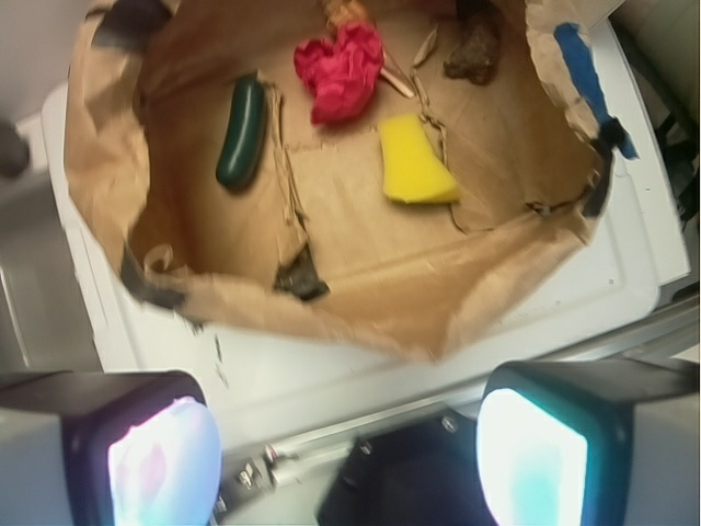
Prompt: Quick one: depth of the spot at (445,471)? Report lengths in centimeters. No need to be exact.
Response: 23 cm

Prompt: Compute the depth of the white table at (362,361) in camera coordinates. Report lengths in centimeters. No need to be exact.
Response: 26 cm

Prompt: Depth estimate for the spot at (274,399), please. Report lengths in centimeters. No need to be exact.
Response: 26 cm

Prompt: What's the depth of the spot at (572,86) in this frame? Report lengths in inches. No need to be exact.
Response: 6 in

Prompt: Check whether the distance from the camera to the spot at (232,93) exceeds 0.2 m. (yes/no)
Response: Yes

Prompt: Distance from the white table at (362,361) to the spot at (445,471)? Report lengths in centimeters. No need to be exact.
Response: 9 cm

